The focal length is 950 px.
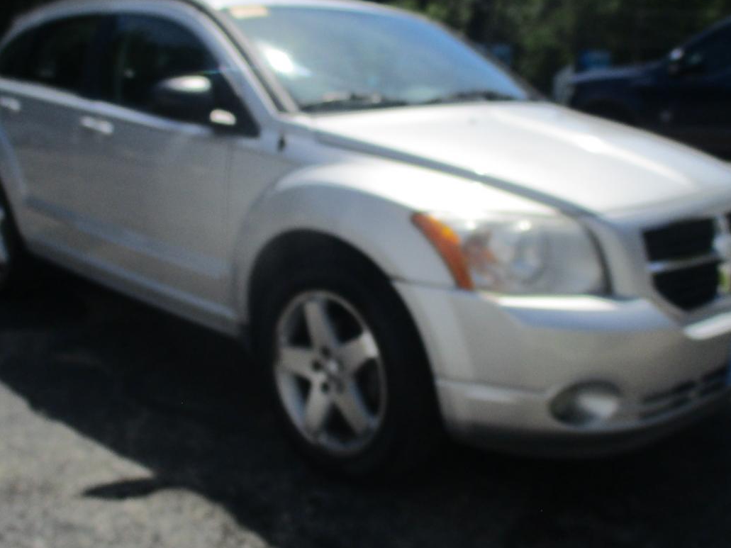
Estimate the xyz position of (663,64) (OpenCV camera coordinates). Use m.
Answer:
(3.13, -2.19, 9.84)

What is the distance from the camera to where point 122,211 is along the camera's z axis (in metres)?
4.00

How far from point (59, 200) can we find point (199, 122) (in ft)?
4.03

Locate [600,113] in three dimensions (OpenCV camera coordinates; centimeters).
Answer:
(260, -177, 1040)

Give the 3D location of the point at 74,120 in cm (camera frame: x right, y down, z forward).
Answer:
(-133, -70, 429)

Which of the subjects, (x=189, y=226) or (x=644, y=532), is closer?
(x=644, y=532)

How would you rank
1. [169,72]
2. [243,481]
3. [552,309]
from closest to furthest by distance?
[552,309], [243,481], [169,72]

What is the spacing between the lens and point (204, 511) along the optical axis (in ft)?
9.56

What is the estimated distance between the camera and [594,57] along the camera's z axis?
161ft

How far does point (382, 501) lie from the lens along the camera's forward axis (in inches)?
118

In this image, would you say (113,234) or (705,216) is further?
(113,234)

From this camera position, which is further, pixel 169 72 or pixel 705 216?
pixel 169 72

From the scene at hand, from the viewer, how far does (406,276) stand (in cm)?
274

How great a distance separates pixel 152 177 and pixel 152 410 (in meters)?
0.92

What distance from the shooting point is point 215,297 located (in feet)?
11.6

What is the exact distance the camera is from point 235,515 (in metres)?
2.90

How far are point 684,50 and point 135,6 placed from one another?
7023mm

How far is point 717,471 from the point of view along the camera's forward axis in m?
3.21

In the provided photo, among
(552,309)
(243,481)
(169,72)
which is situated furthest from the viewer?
(169,72)

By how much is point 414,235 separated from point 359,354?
44cm

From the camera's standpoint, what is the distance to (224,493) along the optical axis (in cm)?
302

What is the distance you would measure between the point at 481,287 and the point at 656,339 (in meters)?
0.51

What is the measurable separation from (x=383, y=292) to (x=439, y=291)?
208 millimetres
